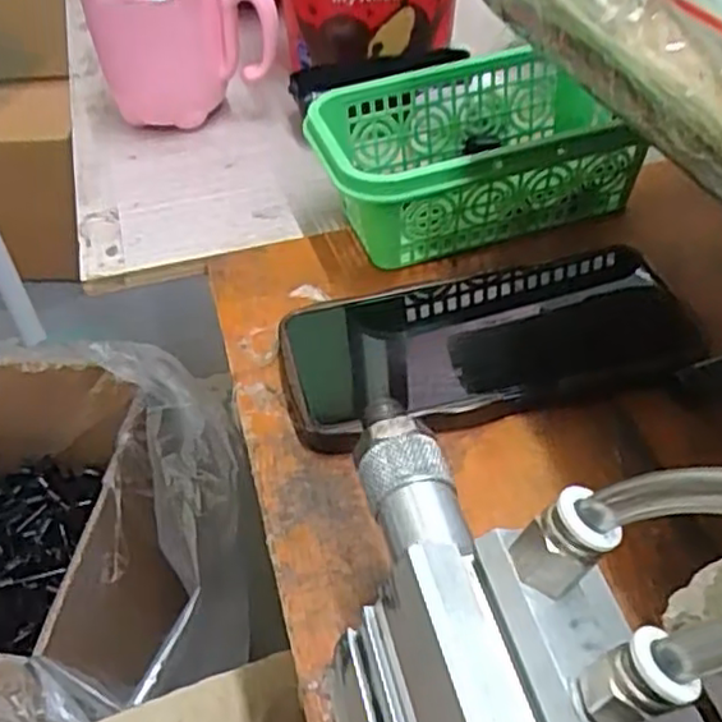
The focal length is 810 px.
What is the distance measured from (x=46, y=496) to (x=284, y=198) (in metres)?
0.51

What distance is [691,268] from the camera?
37.9 cm

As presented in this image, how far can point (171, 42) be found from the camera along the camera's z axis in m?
0.47

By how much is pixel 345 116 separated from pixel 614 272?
159 millimetres

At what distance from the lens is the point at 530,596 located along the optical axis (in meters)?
0.16

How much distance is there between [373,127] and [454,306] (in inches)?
3.97

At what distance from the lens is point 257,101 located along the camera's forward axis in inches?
21.49

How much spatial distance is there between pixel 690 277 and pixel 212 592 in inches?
15.26

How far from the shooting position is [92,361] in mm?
736

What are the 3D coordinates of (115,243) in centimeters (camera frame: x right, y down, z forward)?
(-13.1, -6.1, 43.1)

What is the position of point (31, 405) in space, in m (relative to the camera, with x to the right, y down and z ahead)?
(-0.331, 0.047, 0.795)

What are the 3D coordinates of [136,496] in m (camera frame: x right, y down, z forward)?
(-0.188, 0.114, 0.658)

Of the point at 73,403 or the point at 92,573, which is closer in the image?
the point at 92,573

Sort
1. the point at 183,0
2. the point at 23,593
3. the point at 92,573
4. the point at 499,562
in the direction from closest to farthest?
the point at 499,562, the point at 183,0, the point at 92,573, the point at 23,593

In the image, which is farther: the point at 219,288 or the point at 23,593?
the point at 23,593

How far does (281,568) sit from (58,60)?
52.72 inches

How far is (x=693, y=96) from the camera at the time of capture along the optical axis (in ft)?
0.70

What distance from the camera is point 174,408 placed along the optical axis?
2.204 ft

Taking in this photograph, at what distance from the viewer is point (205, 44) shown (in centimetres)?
48.5

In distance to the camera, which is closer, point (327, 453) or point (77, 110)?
point (327, 453)

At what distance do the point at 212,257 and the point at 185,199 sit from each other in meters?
0.06

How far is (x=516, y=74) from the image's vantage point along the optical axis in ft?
1.42

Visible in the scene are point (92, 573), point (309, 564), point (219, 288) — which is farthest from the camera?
point (92, 573)
